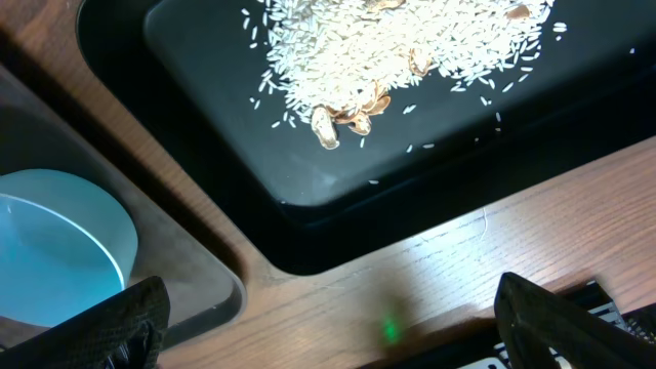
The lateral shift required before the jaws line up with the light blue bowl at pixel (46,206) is 15.8 cm to the left.
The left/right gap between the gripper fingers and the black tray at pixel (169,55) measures 8.7 cm to the left.
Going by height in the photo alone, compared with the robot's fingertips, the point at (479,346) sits lower.
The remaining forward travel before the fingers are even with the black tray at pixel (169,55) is 12.4 cm.
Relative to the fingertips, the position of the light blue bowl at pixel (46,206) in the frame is higher.
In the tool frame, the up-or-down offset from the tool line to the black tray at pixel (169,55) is 5.9 cm up.
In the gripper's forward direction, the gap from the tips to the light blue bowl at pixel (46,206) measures 9.0 cm.
